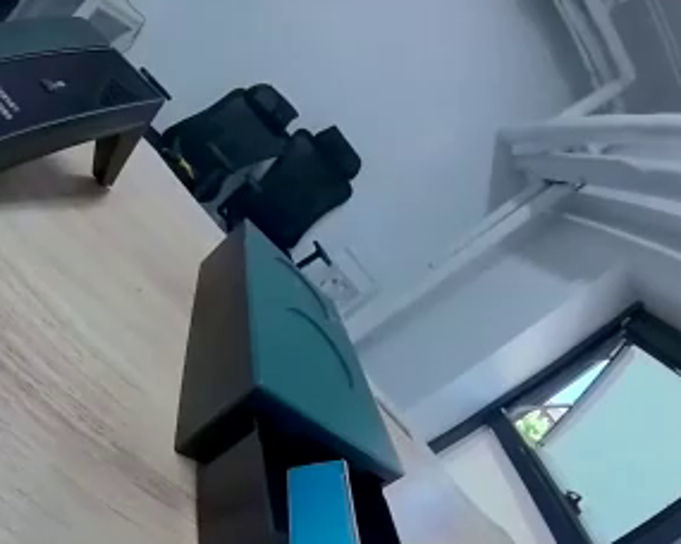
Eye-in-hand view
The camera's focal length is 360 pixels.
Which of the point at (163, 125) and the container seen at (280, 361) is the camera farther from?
point at (163, 125)
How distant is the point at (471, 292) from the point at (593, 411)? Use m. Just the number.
0.95
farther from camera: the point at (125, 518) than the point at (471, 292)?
No
